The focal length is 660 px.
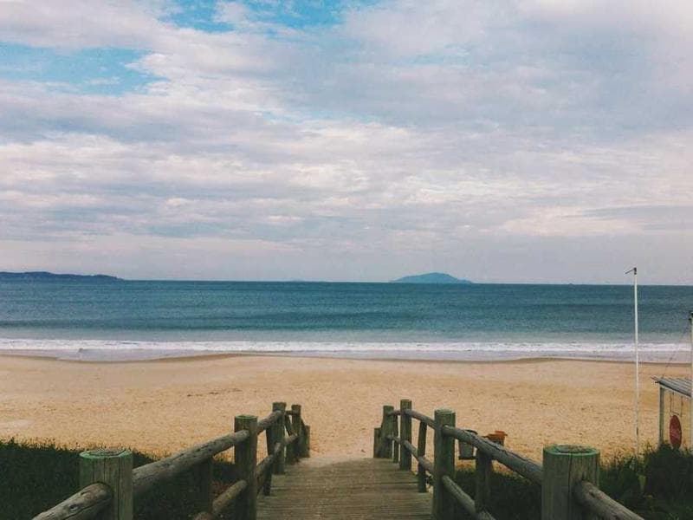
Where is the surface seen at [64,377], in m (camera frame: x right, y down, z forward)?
(-10.41, 4.33, 24.50)

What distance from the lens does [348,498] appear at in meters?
7.00

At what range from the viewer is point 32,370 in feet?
85.5

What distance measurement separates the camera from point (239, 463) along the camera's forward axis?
18.7 feet

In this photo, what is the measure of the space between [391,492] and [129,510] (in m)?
4.95

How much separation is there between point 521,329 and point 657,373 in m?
27.9

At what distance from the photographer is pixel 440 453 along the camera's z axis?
6156 millimetres

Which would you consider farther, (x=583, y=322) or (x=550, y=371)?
(x=583, y=322)

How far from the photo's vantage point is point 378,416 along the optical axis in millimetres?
17422

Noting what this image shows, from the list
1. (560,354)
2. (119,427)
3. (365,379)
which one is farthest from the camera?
(560,354)

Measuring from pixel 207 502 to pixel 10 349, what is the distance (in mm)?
35258

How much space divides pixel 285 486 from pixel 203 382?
16.0 meters

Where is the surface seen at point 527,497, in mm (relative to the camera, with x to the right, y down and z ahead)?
(1796, 2354, 6570)

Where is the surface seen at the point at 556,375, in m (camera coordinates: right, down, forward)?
(8.19, 4.51, 25.89)

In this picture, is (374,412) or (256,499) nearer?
(256,499)

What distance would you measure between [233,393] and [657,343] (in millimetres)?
31853

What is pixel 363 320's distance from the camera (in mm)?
64688

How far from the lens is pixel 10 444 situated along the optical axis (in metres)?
9.30

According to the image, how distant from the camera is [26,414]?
17312 millimetres

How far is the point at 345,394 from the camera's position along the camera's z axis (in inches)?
808

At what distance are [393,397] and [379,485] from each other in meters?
12.6

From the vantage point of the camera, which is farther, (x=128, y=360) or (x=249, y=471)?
(x=128, y=360)

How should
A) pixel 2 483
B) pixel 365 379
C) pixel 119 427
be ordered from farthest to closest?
pixel 365 379
pixel 119 427
pixel 2 483
